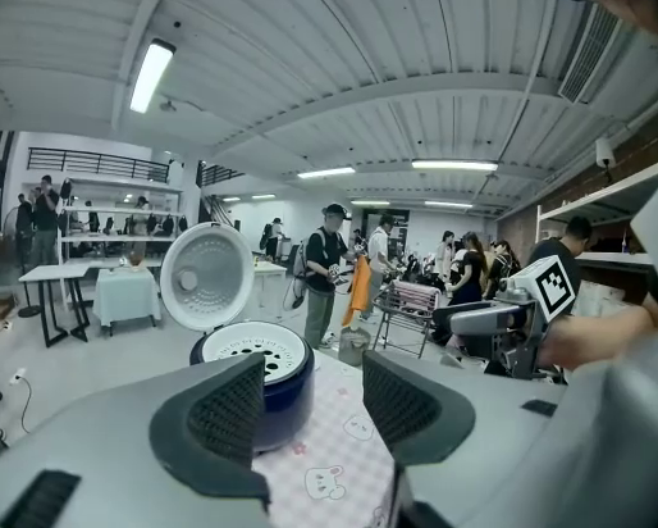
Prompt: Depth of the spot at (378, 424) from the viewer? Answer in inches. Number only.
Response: 2.9

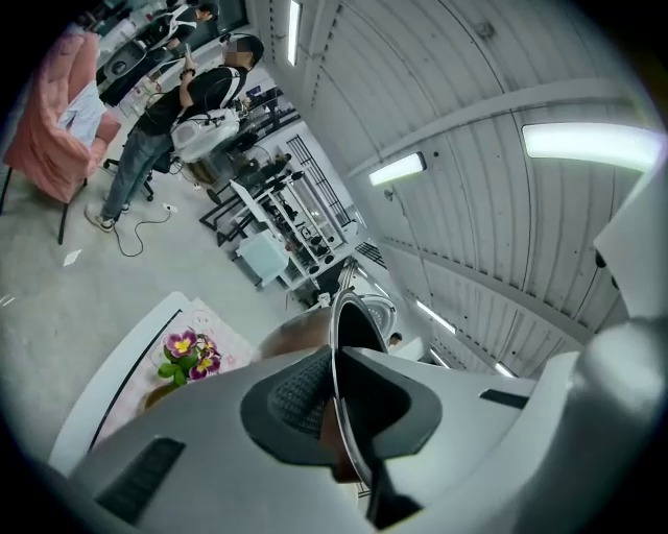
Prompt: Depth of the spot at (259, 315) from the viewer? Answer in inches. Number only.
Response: 78.8

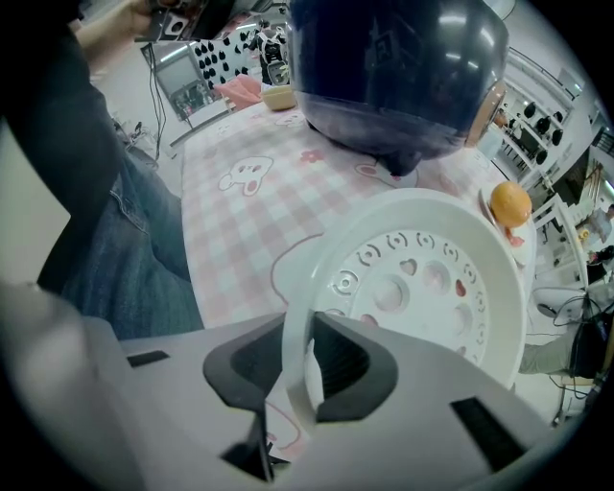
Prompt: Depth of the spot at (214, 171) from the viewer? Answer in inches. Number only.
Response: 8.5

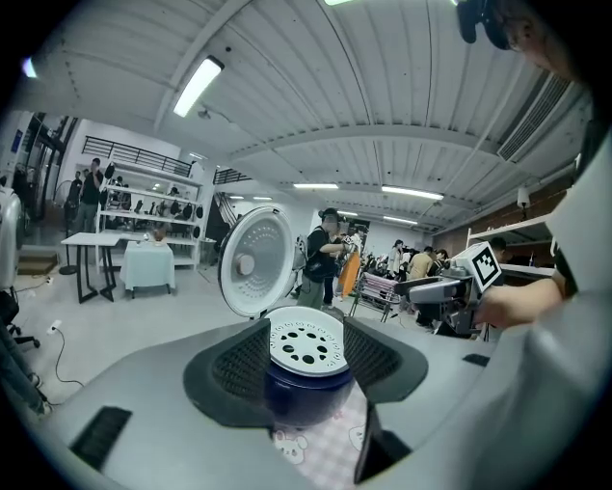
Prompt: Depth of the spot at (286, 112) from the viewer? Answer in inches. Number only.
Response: 66.8

